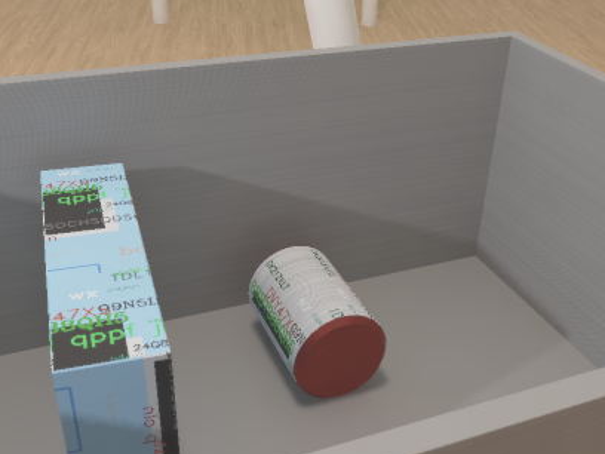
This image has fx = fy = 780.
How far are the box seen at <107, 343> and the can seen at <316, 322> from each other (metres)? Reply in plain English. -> Around 0.199 metres.
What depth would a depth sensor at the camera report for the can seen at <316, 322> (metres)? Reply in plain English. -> About 0.551 metres.
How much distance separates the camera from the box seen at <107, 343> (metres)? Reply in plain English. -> Roughly 0.382 metres.
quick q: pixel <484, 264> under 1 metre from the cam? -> yes
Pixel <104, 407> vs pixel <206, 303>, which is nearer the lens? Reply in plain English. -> Pretty sure it's pixel <104, 407>.
